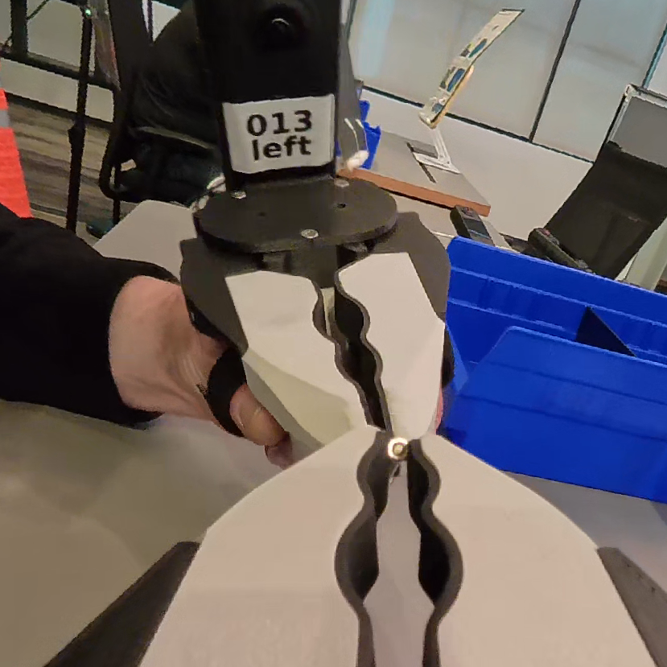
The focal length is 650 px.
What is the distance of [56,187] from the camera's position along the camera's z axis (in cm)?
366.9

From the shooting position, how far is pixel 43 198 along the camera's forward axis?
11.337ft

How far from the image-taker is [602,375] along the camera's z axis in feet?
1.26

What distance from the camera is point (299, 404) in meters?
0.18
